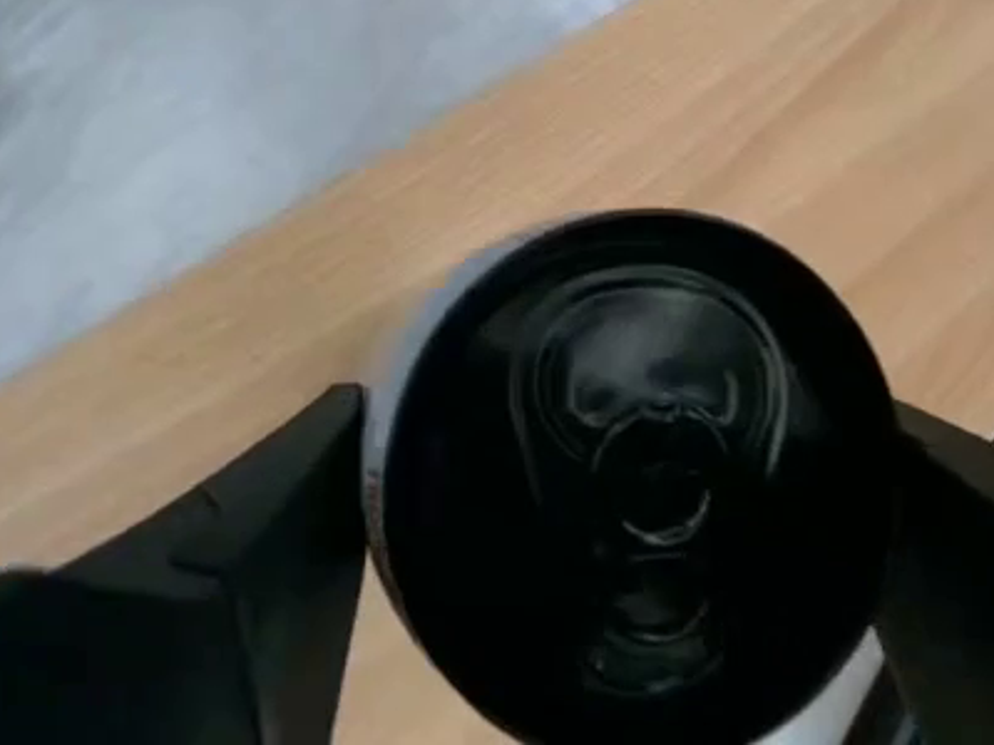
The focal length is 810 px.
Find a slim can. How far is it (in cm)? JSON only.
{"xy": [627, 492], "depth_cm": 8.6}
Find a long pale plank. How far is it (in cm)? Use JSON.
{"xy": [841, 95], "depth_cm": 27.6}
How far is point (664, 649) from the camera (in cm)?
8.5
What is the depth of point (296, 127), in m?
0.268
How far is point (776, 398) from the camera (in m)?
0.088
